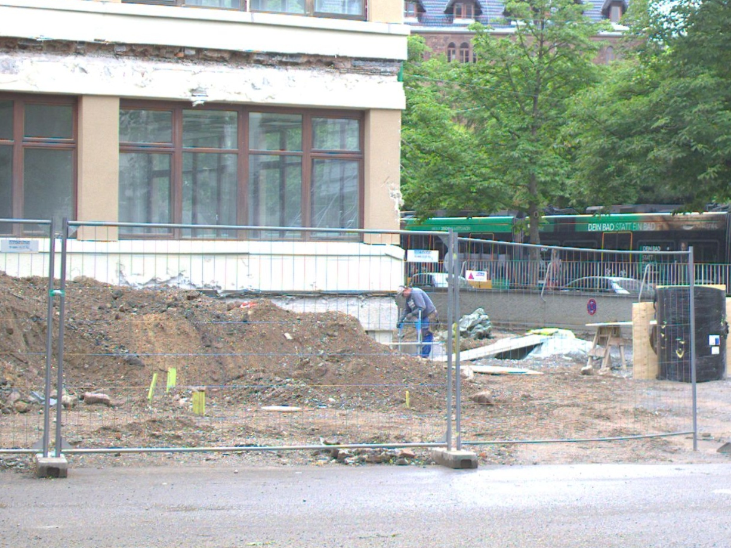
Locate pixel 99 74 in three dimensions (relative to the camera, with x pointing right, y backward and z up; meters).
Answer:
(-4.73, -36.48, 3.53)

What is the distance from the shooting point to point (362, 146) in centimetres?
3931

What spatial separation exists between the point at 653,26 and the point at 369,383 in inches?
1107

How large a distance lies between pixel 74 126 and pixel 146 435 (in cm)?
2036

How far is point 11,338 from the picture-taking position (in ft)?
80.2

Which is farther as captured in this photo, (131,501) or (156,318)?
(156,318)

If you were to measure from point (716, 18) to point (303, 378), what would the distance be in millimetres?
27171

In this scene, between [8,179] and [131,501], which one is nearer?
[131,501]

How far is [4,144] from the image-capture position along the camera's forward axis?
36.0 metres

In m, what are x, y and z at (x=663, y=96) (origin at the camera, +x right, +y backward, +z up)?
(7.10, -48.51, 4.18)

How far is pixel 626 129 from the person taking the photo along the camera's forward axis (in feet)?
162

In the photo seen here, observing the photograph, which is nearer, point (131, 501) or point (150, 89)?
point (131, 501)

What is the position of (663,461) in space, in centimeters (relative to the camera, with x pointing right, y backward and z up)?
(268, -1836, -168)

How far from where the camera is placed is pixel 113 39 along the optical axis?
36.6m

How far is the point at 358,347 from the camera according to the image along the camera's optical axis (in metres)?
27.1

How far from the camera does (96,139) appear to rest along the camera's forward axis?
3667cm

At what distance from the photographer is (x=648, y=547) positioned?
12218 millimetres

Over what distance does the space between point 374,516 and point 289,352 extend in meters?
12.8

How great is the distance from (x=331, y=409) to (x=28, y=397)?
3.50 m

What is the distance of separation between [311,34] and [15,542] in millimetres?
26984

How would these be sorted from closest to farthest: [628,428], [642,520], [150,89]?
[642,520] < [628,428] < [150,89]

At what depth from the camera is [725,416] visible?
24.5 m

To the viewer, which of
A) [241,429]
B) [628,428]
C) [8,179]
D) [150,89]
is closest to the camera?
[241,429]
